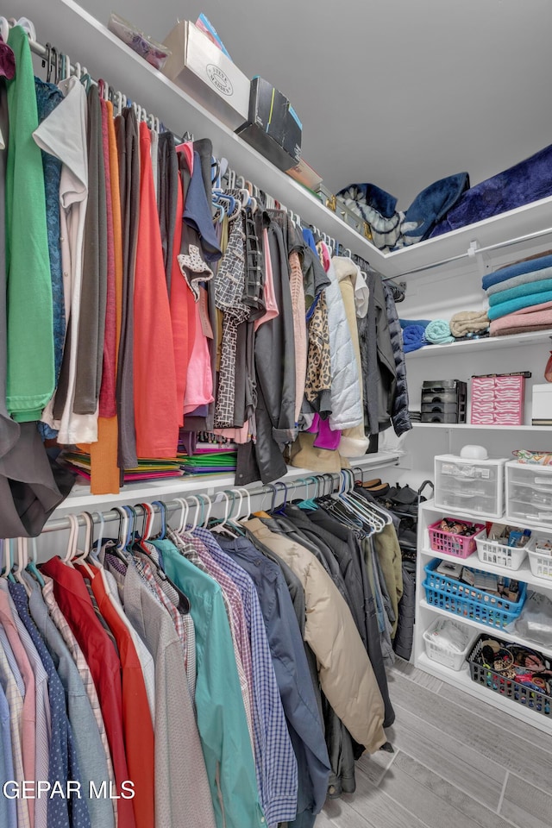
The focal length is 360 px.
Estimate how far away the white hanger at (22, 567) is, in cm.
83.6
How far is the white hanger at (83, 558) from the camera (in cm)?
92.4
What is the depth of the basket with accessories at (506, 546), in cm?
175.4
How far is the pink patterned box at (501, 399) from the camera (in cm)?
182.7
